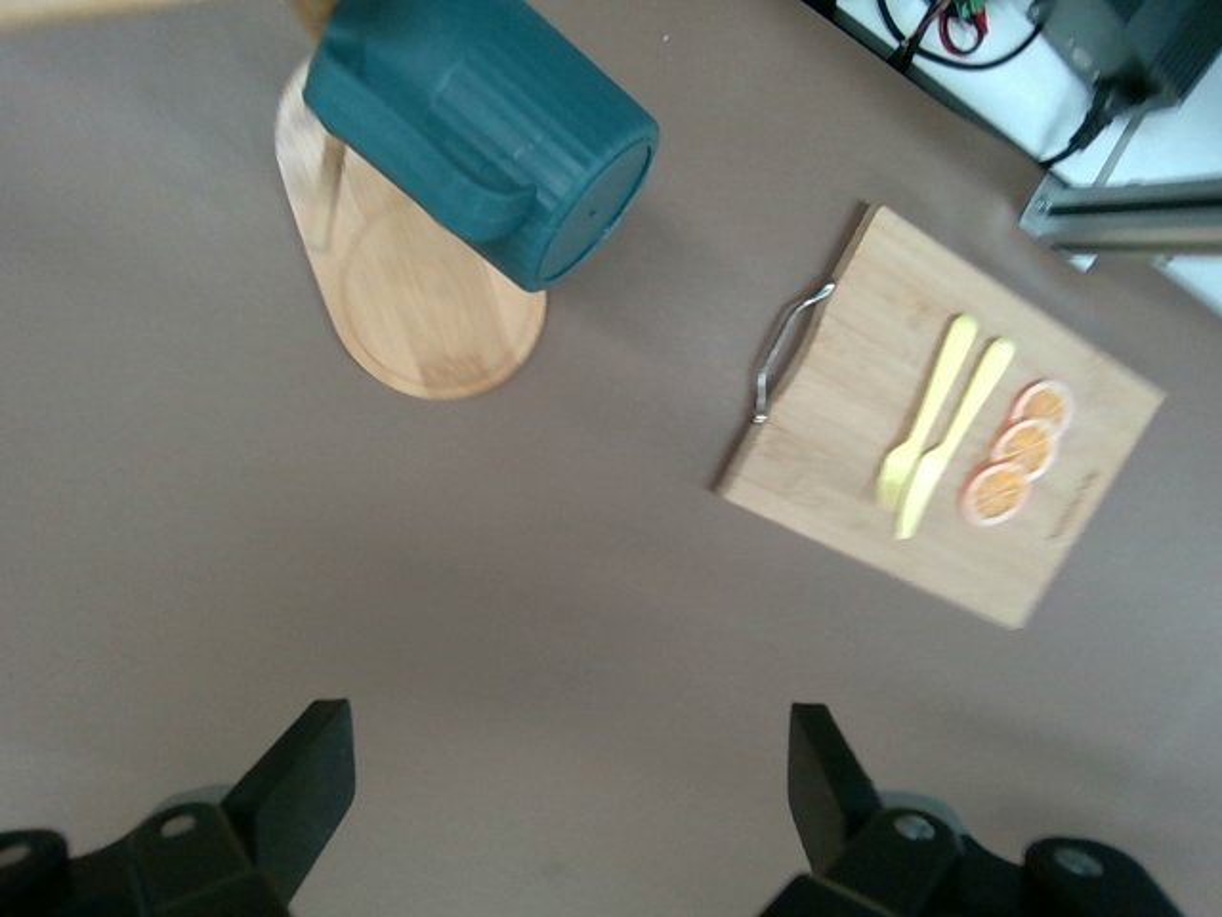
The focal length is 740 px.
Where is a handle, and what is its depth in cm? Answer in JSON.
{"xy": [468, 195], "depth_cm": 22.1}
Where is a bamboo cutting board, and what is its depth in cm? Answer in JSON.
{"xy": [804, 469], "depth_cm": 56.8}
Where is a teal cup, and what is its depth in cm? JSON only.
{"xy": [468, 100], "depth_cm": 22.7}
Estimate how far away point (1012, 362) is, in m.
0.586
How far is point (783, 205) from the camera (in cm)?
52.4
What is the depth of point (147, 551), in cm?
48.5
